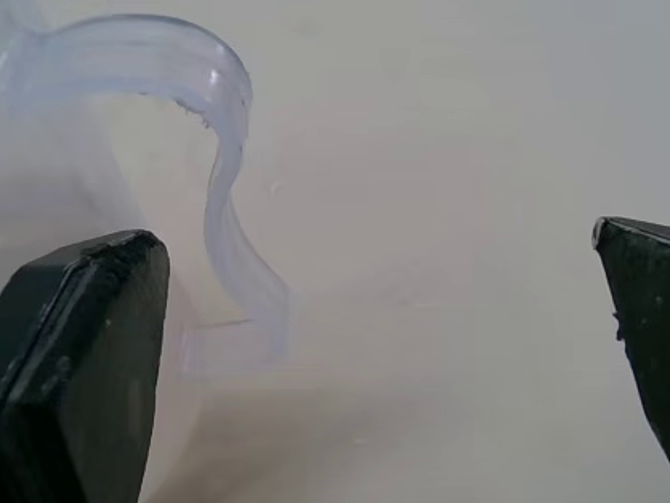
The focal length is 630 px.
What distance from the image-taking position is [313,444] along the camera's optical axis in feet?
0.46

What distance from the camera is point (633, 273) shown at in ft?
0.29

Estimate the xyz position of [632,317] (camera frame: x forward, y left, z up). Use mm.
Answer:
(89, -42, -9)

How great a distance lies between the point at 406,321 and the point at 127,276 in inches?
3.70

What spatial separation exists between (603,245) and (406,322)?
6.6 cm

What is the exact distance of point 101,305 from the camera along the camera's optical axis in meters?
0.07

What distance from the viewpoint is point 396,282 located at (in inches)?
6.49

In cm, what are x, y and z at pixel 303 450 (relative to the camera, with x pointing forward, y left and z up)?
(14.1, 0.7, -4.5)

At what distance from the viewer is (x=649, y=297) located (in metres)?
0.08

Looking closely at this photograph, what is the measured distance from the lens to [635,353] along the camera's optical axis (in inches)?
3.48

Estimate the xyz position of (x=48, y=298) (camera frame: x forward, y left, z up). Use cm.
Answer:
(6.5, 3.0, -0.5)

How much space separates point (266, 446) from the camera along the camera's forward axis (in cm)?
14.1

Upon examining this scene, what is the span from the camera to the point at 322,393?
148 mm

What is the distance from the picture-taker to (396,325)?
0.515 feet
